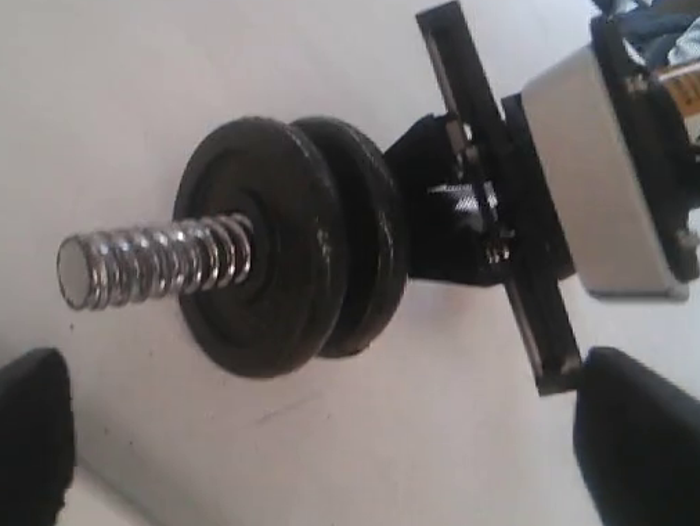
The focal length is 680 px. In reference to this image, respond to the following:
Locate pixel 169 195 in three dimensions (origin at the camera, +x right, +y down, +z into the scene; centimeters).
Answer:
(-7.9, -2.9, 29.3)

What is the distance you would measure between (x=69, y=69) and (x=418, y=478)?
0.24 m

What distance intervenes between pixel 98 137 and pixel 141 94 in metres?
0.03

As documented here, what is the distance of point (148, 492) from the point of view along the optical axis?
0.24m

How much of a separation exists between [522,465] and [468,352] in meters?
0.06

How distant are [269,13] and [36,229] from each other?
7.38 inches

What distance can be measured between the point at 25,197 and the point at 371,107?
0.20m

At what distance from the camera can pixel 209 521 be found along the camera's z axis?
250 millimetres

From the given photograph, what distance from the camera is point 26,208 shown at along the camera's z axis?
25.5 cm

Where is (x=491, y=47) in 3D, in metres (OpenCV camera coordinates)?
(0.106, -0.162, 0.509)

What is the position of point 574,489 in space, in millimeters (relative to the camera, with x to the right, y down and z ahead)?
(115, 115, 369)

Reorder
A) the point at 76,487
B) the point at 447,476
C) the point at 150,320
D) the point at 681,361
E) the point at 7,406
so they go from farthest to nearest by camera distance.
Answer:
the point at 681,361, the point at 447,476, the point at 150,320, the point at 76,487, the point at 7,406

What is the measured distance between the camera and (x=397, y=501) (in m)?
0.30

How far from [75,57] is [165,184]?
2.79 inches

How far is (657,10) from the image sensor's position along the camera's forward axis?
1.47m

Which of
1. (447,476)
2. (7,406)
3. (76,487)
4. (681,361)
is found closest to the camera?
(7,406)

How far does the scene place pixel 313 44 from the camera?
383 millimetres

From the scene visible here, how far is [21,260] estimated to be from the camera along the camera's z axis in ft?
0.81

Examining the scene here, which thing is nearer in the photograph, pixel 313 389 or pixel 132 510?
pixel 132 510

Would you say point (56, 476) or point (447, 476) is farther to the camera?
point (447, 476)

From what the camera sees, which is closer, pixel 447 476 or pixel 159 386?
pixel 159 386

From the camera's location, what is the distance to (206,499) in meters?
0.25

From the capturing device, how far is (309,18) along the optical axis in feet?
1.28
